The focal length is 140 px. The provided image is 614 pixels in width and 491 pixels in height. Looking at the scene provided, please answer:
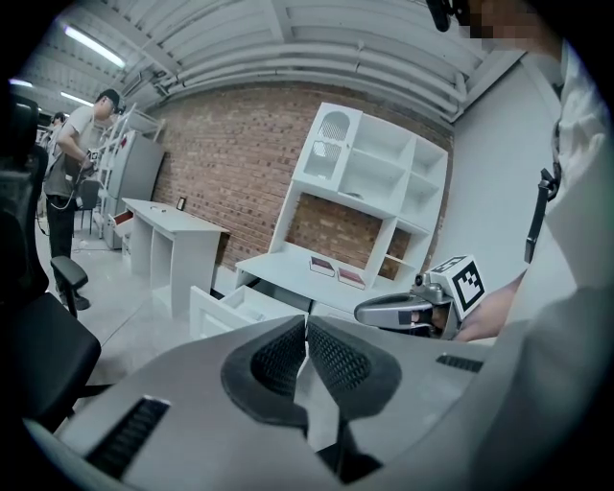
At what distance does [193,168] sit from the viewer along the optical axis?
1.319 metres

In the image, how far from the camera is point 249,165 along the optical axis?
1.234 meters

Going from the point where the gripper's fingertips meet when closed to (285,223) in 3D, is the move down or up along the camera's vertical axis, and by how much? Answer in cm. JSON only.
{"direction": "up", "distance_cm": 19.6}

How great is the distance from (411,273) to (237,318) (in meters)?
1.046

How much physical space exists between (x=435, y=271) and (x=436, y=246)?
4.208ft

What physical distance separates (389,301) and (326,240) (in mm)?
993

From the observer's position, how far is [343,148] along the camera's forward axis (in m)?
0.810

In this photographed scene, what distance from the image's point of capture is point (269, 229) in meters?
1.255

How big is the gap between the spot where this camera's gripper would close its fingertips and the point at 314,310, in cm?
51.4

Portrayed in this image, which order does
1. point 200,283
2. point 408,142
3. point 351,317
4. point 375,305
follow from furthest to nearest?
point 200,283
point 408,142
point 351,317
point 375,305

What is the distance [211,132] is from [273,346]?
209.8cm

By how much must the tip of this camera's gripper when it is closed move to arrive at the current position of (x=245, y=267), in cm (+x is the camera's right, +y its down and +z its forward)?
(-27.3, 5.0, 48.8)

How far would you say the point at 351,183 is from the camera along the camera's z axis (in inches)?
41.65

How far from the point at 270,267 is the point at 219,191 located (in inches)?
43.90

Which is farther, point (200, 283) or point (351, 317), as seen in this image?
point (200, 283)

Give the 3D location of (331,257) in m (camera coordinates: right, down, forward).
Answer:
(0.211, 0.119, 1.189)

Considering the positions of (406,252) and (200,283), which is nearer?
(406,252)

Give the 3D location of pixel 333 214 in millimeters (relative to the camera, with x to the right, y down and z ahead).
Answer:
(223, -238, 1160)

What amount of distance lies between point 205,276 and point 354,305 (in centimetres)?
125.8

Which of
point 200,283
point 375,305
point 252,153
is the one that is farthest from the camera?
point 252,153

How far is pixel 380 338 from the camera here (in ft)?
0.211

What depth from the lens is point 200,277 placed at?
108.0 centimetres

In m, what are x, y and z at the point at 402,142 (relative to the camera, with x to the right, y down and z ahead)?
(0.742, -0.780, 0.860)

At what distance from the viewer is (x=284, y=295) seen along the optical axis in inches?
42.96

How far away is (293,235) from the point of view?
1.218 metres

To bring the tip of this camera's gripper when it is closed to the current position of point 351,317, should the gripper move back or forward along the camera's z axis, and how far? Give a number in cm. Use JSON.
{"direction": "forward", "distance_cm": 44.0}

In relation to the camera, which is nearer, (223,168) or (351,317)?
(351,317)
